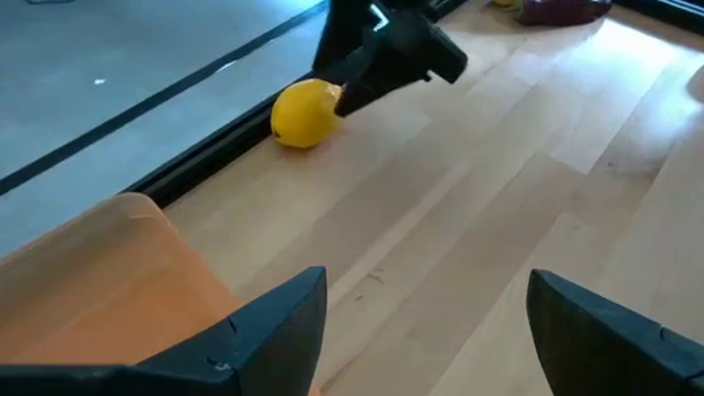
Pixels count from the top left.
The yellow lemon at (305, 121) is approximately 52 millimetres in width.
The yellow lemon at (305, 121) has a depth from the camera of 349 millimetres.
